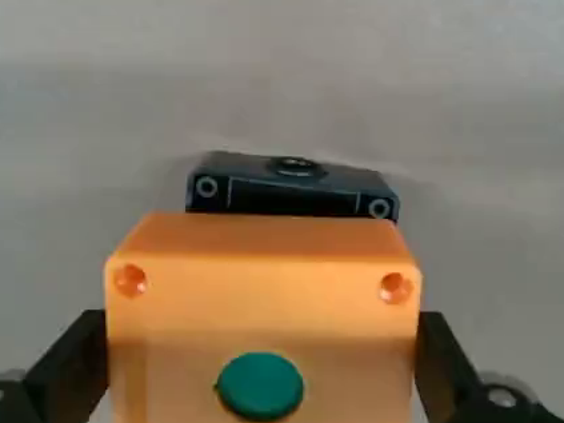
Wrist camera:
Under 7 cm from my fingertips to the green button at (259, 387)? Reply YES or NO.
YES
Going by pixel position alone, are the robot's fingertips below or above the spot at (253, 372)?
above
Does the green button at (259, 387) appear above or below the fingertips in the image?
below
